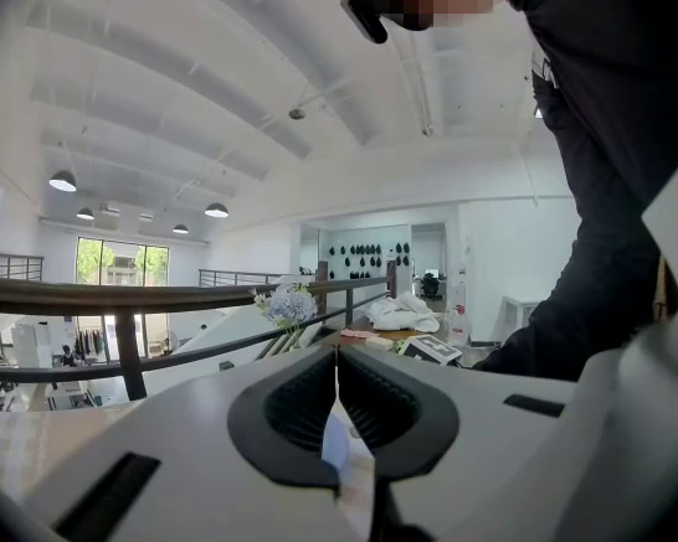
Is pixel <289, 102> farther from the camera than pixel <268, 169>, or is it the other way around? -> Pixel <268, 169>
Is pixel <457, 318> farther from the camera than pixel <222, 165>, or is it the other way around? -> Pixel <222, 165>
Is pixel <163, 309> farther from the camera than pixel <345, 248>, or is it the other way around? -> Pixel <345, 248>
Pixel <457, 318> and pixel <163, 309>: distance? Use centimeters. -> 332 centimetres
